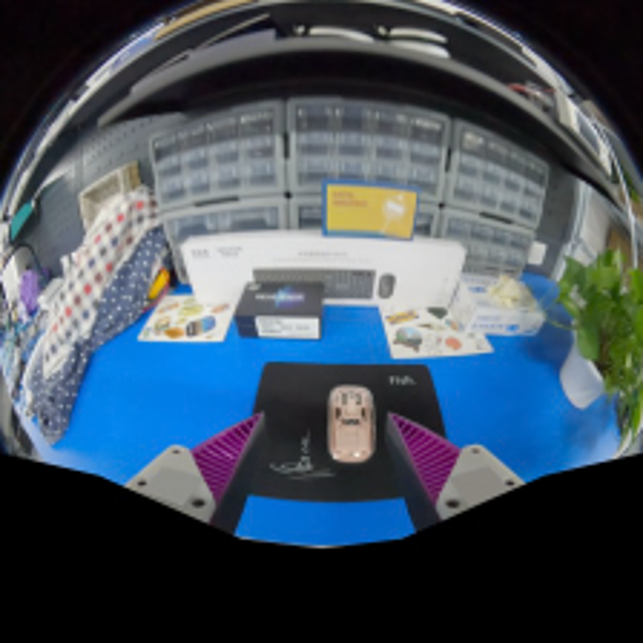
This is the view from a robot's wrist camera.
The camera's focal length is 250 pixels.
1. Report the point-to-point distance between point (x=288, y=492) and point (x=340, y=311). Answer in m. Answer in a sentence.
It comes to 0.336 m.
2. Tell me by how much point (x=340, y=311) is farther from the camera than point (x=486, y=440). Answer in m. Answer in a sentence.
Point (x=340, y=311) is 0.216 m farther back.
3. Point (x=288, y=492) closer than 0.4 m to the lens? (Y/N)
Y.
4. camera to point (x=188, y=432) distance pls
Answer in m. Tell me briefly.
0.290 m or so.
5. Could you estimate how far point (x=259, y=262) is from the camera in m? Tell me briefly.
0.438 m.
6. Which is closest to the camera between point (x=294, y=216) and point (x=245, y=386)? Answer in a sentence.
Pretty sure it's point (x=245, y=386).
7. Estimate, in the real 3D scene, the distance from point (x=188, y=432) to point (x=259, y=262). Answer in m. Tell me briefly.
About 0.309 m, straight-line.
